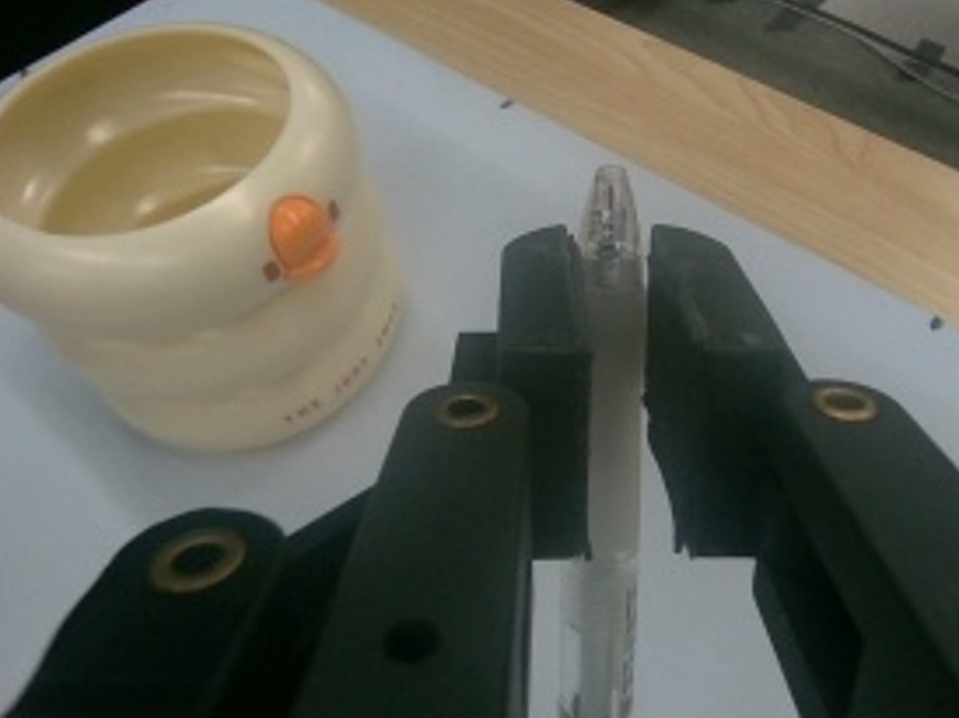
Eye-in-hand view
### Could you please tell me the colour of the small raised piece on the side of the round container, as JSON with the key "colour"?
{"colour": "orange"}

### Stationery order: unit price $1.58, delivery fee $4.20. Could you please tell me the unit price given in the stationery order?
The unit price is $1.58.

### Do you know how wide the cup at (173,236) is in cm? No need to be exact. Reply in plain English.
Width-wise, the cup at (173,236) comes in at 13 cm.

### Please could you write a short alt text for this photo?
A clear pen sits upright in view between two gripper jaws, with a rounded cup to the left.

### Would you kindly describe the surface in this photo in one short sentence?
It is a pale, flat surface with a light wood-look strip along its far edge.

